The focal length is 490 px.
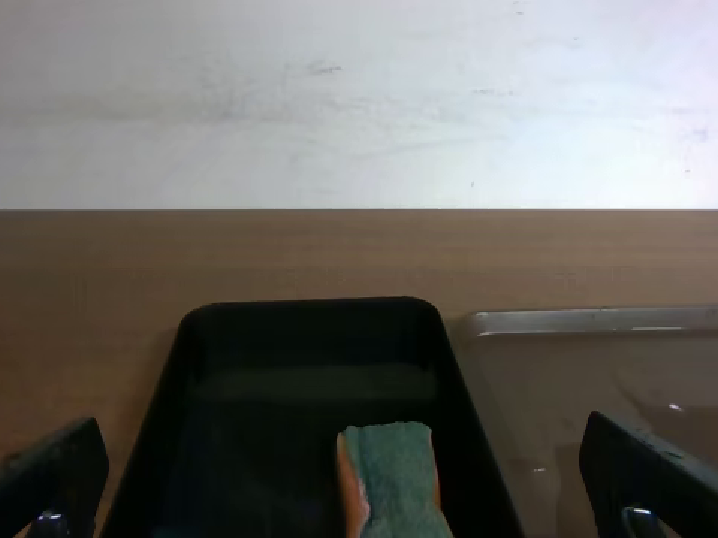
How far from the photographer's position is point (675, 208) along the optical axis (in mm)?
635

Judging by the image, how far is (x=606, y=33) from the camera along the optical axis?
0.529 meters

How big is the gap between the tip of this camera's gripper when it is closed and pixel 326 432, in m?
0.225

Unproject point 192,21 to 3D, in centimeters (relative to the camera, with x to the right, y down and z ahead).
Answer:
(-18.1, -26.8, 51.9)

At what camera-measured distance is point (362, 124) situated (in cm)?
57.6

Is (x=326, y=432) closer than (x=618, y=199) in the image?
Yes

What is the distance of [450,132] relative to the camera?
1.908 ft

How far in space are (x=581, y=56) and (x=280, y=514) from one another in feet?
1.791

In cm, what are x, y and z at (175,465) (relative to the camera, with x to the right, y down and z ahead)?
(-10.9, 11.7, 28.4)

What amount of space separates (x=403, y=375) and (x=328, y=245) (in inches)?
8.76

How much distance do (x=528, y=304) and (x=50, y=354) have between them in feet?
1.330

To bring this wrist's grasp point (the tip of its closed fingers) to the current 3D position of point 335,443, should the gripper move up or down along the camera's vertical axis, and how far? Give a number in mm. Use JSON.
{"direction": "down", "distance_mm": 66}

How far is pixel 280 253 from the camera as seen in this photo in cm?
52.5

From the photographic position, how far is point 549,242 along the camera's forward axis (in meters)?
0.550

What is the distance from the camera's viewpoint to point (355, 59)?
0.538 m

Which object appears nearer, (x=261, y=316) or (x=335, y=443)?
(x=335, y=443)

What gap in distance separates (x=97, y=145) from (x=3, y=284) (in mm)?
209

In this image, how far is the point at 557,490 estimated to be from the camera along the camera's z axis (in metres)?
0.274

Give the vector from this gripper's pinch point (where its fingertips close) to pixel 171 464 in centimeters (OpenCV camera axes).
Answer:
(-10.8, 8.1, 18.7)

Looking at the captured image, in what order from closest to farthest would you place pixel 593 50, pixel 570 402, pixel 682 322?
1. pixel 570 402
2. pixel 682 322
3. pixel 593 50

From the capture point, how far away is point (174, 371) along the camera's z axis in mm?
306

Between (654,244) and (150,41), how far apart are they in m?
0.605

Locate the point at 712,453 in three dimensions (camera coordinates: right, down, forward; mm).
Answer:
(215, 112, 297)

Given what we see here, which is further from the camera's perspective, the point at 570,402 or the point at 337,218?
the point at 337,218

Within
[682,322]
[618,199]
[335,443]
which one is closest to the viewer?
[335,443]

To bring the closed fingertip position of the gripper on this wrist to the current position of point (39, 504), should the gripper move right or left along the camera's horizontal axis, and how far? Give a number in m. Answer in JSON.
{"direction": "left", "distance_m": 0.047}

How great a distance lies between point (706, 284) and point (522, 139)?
24.8 centimetres
